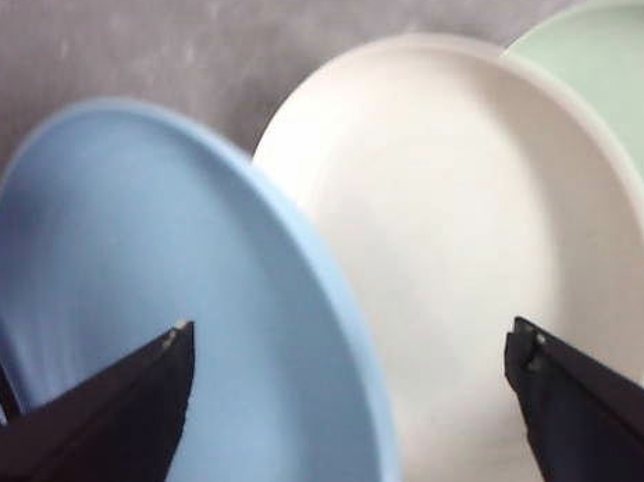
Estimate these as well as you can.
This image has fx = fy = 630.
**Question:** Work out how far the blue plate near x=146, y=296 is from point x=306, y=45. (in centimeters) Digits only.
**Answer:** 27.6

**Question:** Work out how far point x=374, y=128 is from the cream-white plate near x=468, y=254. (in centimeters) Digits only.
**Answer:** 7.3

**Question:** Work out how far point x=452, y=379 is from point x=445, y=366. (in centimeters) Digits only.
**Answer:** 0.7

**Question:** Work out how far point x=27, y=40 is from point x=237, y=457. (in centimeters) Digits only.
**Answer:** 29.4

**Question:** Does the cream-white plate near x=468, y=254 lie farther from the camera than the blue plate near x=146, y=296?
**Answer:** yes

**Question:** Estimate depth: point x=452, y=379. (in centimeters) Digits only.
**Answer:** 28.9

